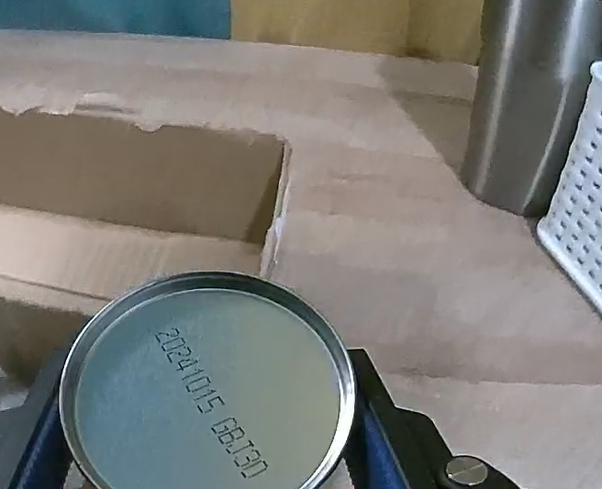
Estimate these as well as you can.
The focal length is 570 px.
**Question:** How much further away from here is pixel (491, 89) than pixel (531, 362) in cm?
**Answer:** 5.0 centimeters

**Question:** Which is closer to the camera if you compare pixel (340, 255) and pixel (206, 86)?
**Answer:** pixel (340, 255)

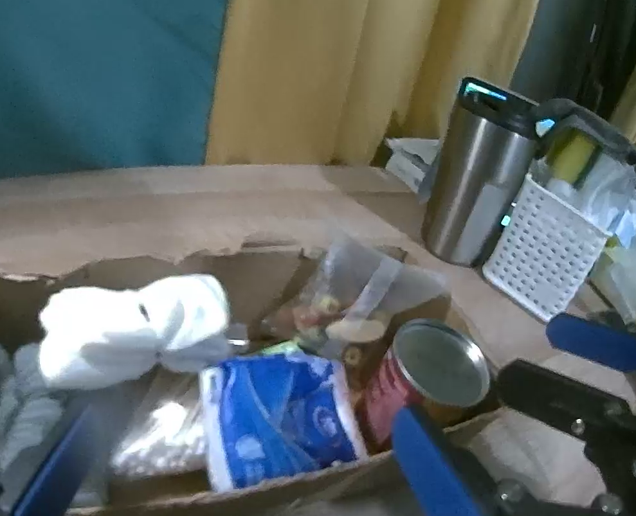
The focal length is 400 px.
**Question:** How much further away from here is pixel (386, 401) than pixel (24, 497) in cm?
**Answer:** 12.5 centimeters

**Question:** Which is closer to the camera if you compare pixel (379, 482) and pixel (262, 473)?
**Answer:** pixel (262, 473)

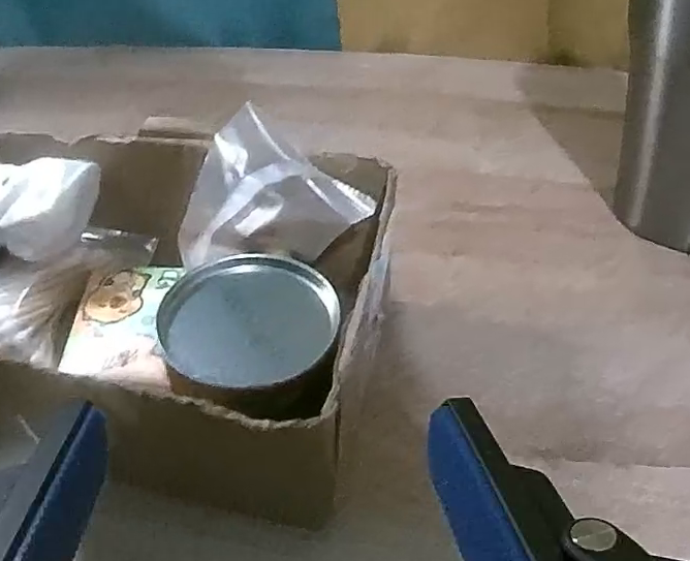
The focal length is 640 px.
**Question:** Which is closer to the camera if you compare pixel (186, 390) and pixel (11, 184)?
**Answer:** pixel (186, 390)

